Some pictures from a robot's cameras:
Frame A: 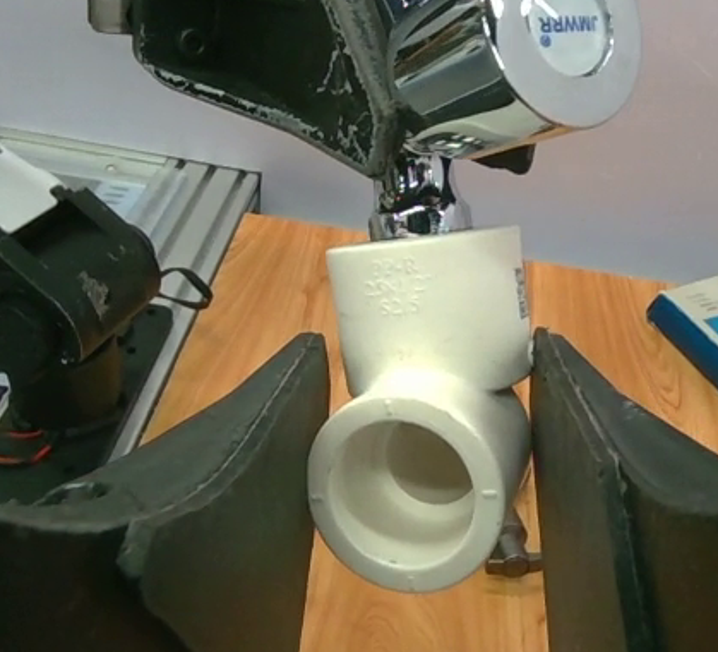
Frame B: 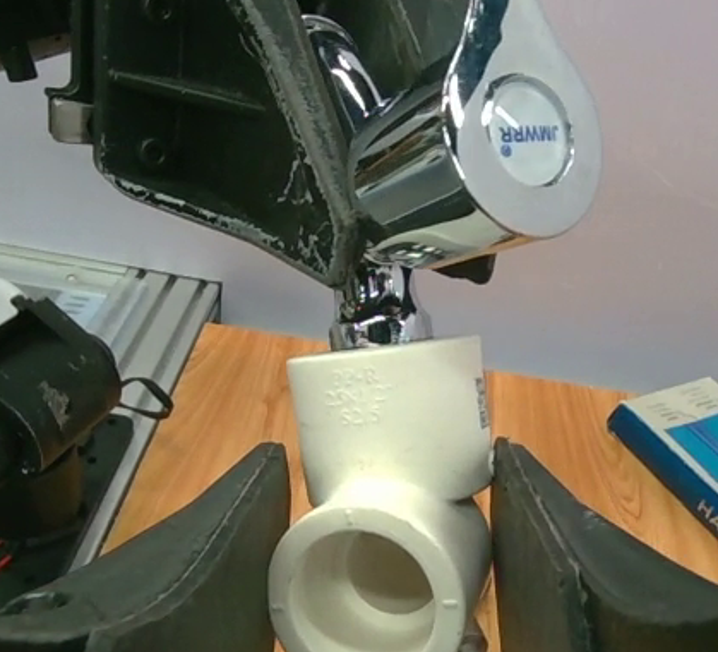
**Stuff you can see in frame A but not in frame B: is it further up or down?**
Down

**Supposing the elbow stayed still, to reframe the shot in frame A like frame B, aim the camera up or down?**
Up

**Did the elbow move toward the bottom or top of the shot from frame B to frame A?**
Top

